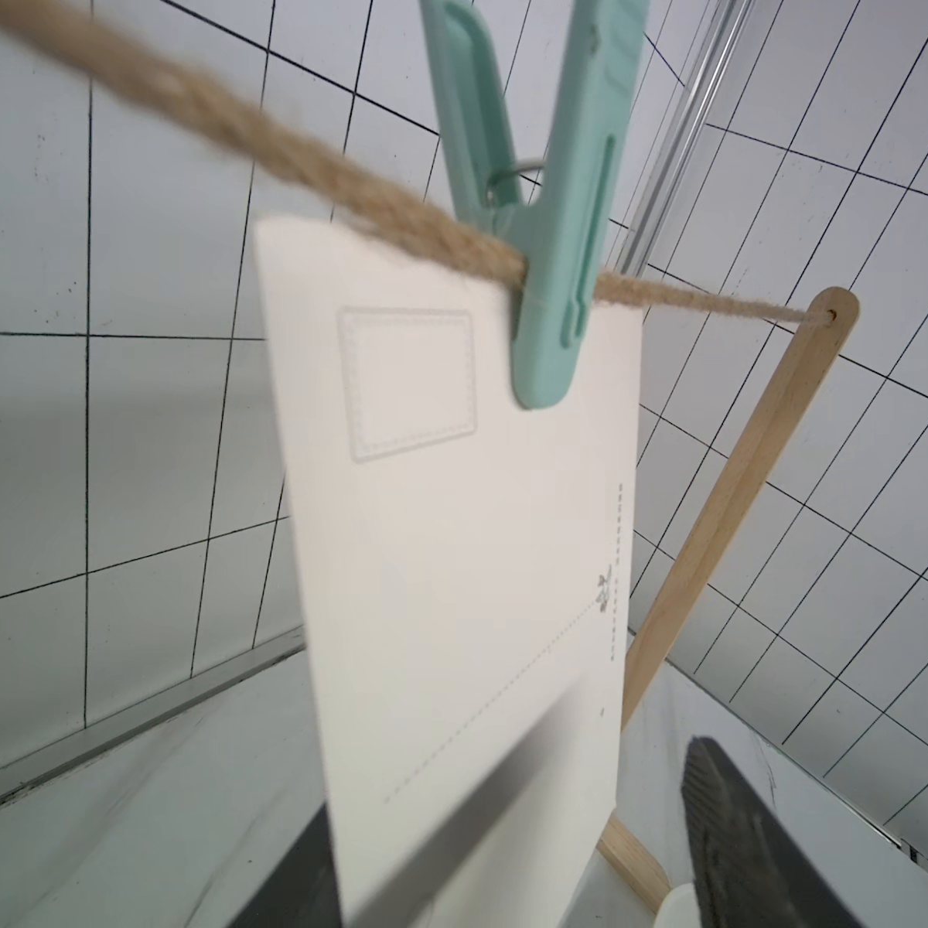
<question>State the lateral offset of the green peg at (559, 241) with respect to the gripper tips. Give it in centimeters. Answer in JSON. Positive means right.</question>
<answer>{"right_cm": 0.4}</answer>
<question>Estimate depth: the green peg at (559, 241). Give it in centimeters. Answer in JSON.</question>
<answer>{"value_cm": 7.2}</answer>
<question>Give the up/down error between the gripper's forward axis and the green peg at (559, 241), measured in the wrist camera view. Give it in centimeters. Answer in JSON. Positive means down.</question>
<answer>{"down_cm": -8.1}</answer>
